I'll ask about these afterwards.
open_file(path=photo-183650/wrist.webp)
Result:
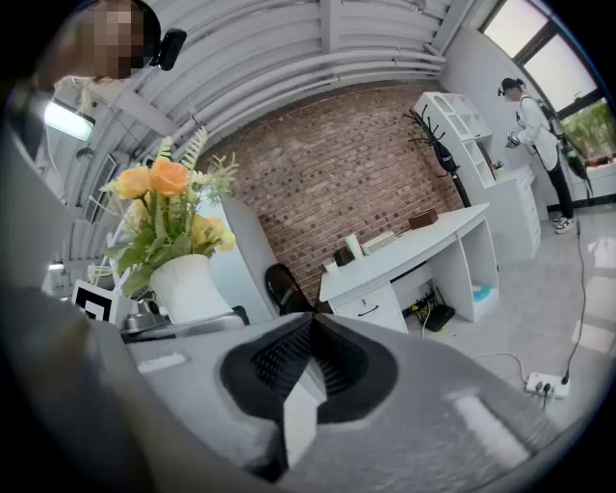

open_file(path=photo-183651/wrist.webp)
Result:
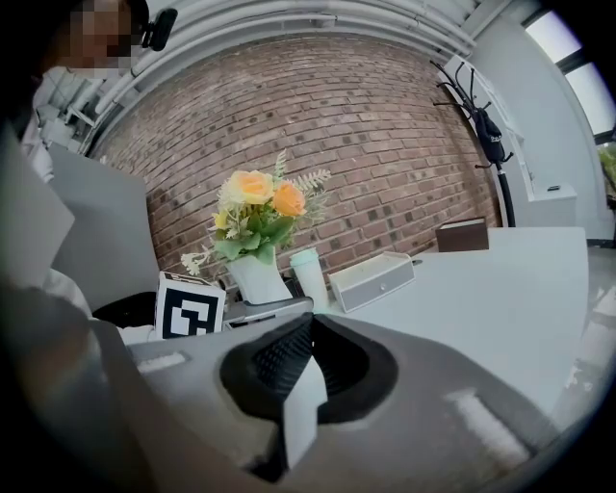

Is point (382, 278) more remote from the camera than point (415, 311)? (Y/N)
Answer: Y.
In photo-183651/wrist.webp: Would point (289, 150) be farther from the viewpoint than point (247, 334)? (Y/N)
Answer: Y.
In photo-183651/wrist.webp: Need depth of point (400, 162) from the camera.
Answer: 59.0 cm.
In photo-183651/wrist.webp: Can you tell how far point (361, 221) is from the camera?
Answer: 58.9 cm.
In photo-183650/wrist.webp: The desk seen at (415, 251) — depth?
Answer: 66.2 cm.
